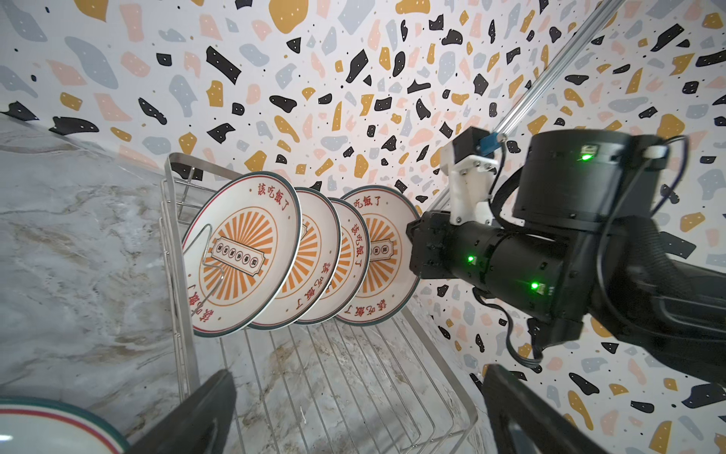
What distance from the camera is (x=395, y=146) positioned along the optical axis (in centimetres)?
66.9

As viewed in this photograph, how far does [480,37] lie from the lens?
58.0 cm

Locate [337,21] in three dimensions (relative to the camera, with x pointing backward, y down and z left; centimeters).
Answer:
(-45.2, -36.2, 3.8)

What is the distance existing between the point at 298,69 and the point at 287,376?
48.3 cm

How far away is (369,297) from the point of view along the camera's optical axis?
0.372 metres

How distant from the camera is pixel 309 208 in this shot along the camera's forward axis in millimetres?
343

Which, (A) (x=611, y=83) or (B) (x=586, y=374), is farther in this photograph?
(A) (x=611, y=83)

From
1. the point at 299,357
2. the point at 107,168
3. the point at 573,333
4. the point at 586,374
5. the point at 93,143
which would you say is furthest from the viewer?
the point at 586,374

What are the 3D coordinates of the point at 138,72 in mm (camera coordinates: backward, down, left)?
(-388, -238, 335)

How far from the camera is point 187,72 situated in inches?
16.21

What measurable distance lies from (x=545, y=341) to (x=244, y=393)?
292 mm

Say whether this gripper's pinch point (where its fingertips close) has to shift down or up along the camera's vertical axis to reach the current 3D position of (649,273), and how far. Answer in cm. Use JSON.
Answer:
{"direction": "up", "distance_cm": 3.2}

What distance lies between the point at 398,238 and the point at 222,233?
234 mm

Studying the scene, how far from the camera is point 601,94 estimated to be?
0.650 metres

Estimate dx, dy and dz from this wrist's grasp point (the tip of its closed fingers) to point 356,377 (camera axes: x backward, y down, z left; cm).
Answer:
(-29.9, 14.8, 0.3)

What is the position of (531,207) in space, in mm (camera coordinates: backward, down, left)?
(-180, -21, -123)

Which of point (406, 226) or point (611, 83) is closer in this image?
point (406, 226)

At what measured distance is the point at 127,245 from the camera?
0.315m

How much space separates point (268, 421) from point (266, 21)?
53.4 centimetres

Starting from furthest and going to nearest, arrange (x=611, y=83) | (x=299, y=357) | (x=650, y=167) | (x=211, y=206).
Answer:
1. (x=611, y=83)
2. (x=299, y=357)
3. (x=211, y=206)
4. (x=650, y=167)

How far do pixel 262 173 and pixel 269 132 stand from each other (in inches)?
10.15

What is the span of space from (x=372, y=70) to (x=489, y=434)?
0.727 meters

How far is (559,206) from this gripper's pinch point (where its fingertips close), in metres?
0.169

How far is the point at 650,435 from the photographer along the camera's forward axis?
0.475m

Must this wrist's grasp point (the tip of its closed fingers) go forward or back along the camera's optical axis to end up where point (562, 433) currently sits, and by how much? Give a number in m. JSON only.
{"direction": "back", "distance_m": 0.032}

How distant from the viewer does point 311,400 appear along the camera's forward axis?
1.057ft

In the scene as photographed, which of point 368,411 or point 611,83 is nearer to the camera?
point 368,411
